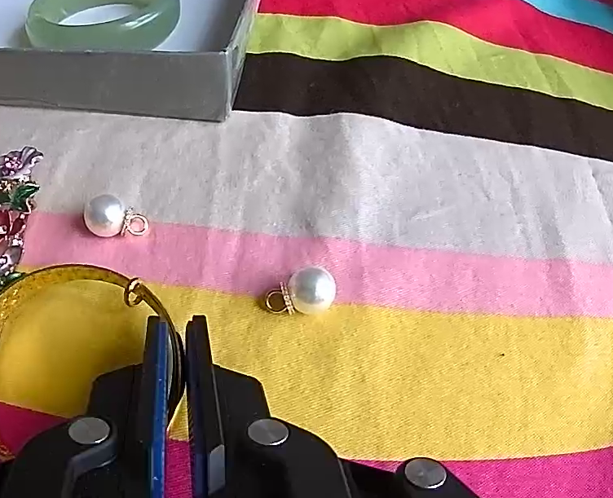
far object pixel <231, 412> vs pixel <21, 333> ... Pixel <21, 333>.
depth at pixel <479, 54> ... 9.7 inches.
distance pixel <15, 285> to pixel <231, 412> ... 3.2 inches.
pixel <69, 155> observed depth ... 6.6 inches.
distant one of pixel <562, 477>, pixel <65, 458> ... Pixel <562, 477>.
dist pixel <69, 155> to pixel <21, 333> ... 2.9 inches.
